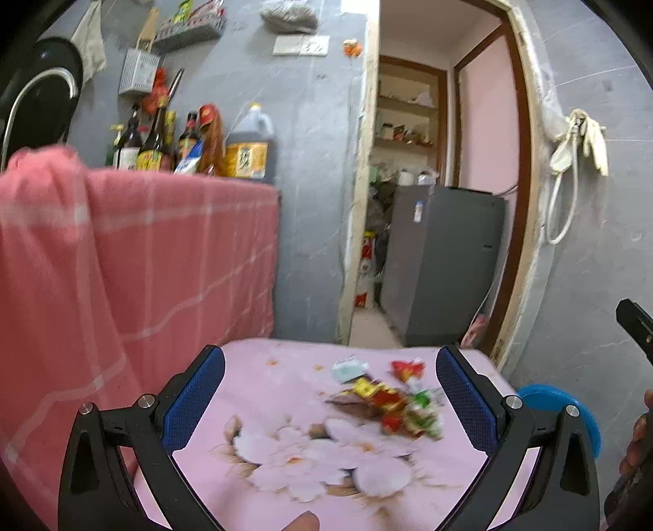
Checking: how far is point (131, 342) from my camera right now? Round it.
0.16 metres
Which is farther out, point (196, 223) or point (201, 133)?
point (201, 133)
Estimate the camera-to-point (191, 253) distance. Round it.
0.24 metres
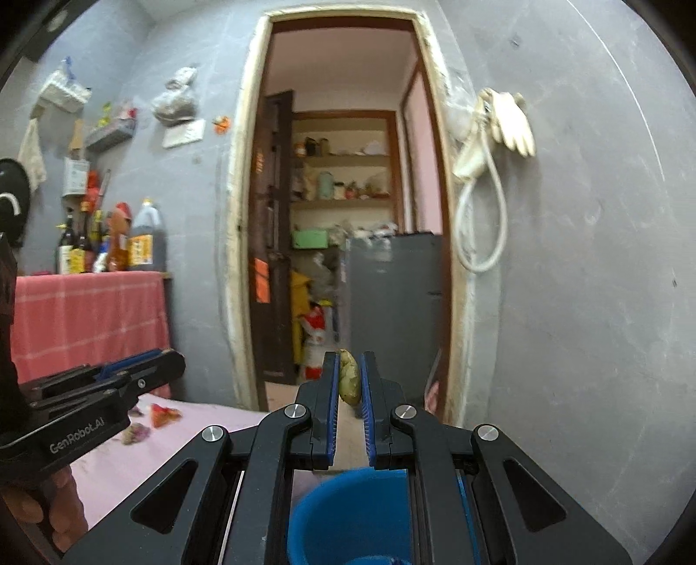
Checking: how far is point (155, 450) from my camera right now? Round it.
0.23 metres
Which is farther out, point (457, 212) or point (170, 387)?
point (170, 387)
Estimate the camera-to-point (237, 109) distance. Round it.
0.72 metres
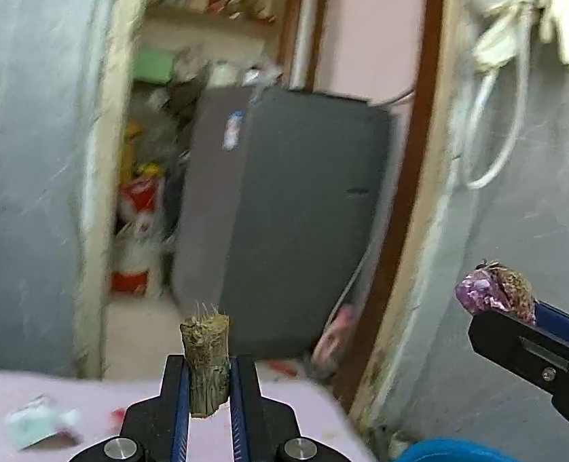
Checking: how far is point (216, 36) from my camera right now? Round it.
1.87 metres
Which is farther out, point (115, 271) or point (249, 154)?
point (115, 271)
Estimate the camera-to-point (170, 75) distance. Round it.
1.64 metres
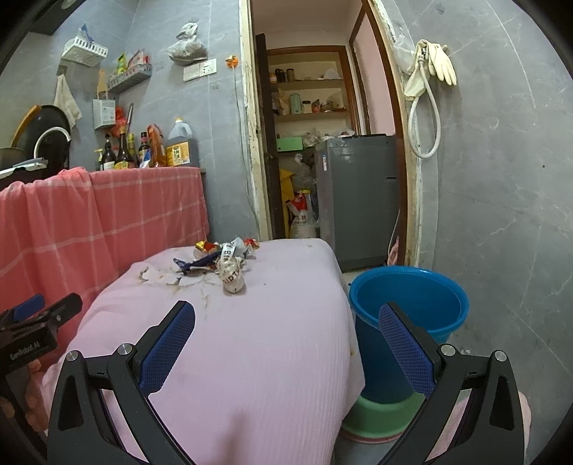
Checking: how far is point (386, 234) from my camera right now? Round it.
1.31 metres
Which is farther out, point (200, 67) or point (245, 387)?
point (200, 67)
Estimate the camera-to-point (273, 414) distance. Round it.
0.13 metres
